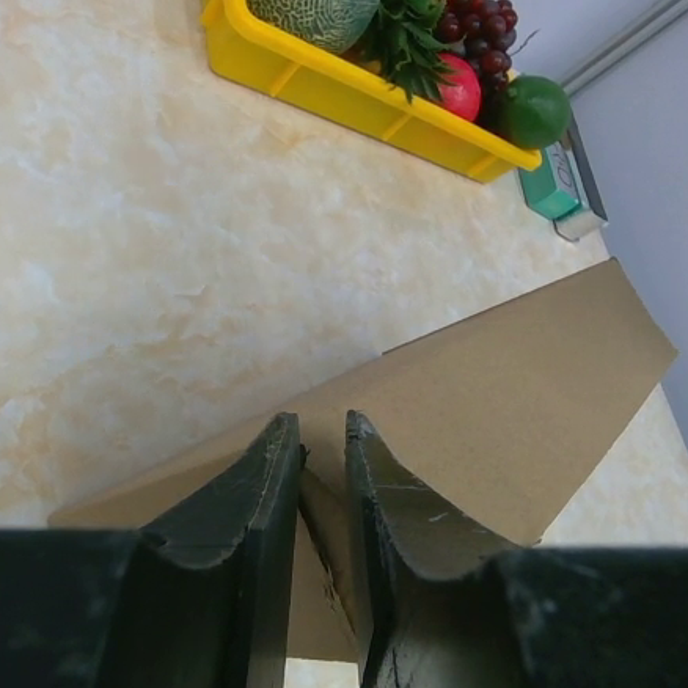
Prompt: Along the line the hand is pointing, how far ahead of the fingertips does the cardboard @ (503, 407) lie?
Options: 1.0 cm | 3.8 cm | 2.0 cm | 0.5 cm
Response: 3.8 cm

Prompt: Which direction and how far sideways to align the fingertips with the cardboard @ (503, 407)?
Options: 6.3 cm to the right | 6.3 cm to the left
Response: 6.3 cm to the right

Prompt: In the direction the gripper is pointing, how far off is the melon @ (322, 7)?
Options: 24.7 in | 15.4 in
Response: 15.4 in

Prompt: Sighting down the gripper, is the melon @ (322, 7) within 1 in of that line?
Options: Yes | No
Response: No

